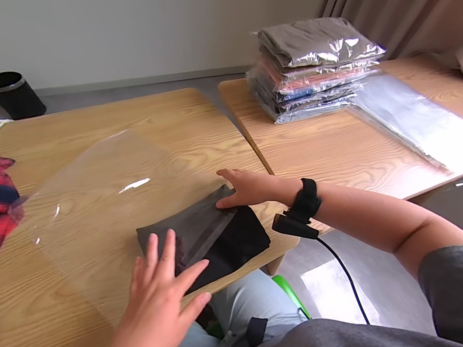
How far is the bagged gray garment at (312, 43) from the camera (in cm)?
52.4
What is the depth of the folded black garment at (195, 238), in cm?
36.4
